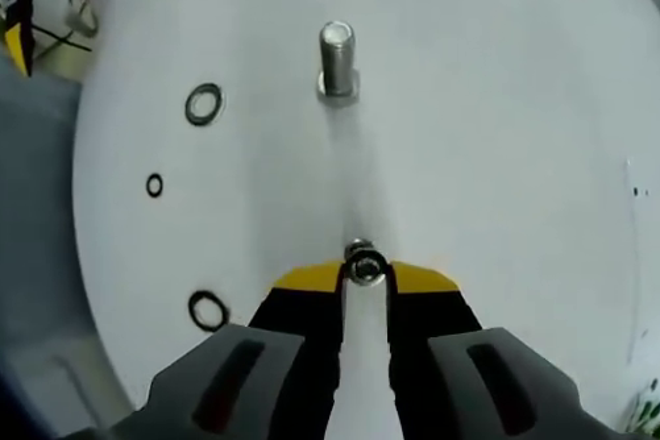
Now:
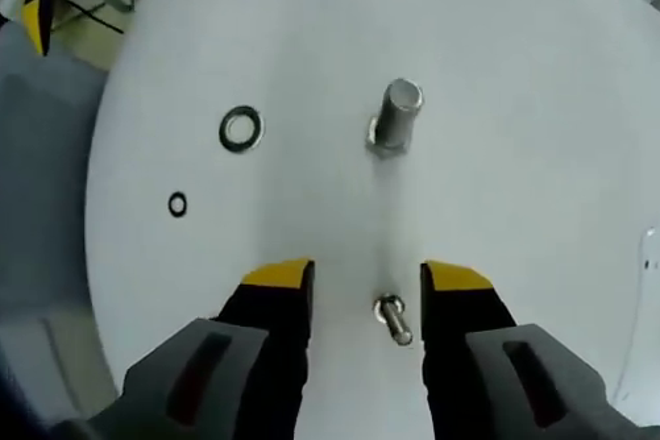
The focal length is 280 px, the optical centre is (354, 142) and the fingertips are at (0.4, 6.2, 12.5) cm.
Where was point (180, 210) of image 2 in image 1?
[157, 191]
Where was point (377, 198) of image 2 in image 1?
[334, 147]
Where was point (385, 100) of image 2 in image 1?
[321, 45]
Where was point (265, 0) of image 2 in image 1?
out of view
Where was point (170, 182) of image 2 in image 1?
[147, 165]
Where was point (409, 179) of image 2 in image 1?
[363, 125]
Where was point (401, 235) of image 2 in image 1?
[362, 181]
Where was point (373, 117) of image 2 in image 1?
[320, 71]
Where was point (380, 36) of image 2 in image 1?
[323, 3]
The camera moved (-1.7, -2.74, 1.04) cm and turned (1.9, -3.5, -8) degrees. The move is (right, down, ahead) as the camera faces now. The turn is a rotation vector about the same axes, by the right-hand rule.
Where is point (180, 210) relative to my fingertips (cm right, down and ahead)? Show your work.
In image 1: (157, 191)
Lens distortion: too large to triangulate
Depth by eye ≈ 16.9 cm
Right of the camera ≈ -12.5 cm
Down from the camera ≈ 4.9 cm
From the fingertips = (right, down, depth) - fingertips = (-12.5, 4.9, 16.9) - (0.4, 6.2, 12.5) = (-12.9, -1.3, 4.4) cm
If I closed now, would that point be between the fingertips? no
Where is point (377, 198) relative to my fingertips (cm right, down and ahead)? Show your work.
In image 1: (334, 147)
Lens distortion: small
Without the rotation = (334, 147) rotated by (-1.9, 3.5, 8) degrees = (350, 155)
Parallax in y = 155 - 198 = -43 px
Pixels from centre = 155 - 142 = 13 px
Depth = (focal length * move down - pixels from centre * move ahead) / parallax = (280 * (-2.74) - 13 * 1.04) / (-43) = (-767.2 - 13.52) / (-43) = -780.72 / (-43) = 18.2 cm
Right of the camera = (x - centre x) * depth / focal length = (377 - 354) * 18.2 / 280 = 1.5 cm
Down from the camera = (y - centre y) * depth / focal length = (198 - 142) * 18.2 / 280 = 3.6 cm
From the fingertips = (right, down, depth) - fingertips = (1.5, 3.6, 18.2) - (0.4, 6.2, 12.5) = (1.1, -2.6, 5.7) cm
If I closed now, would that point be between the fingertips? no
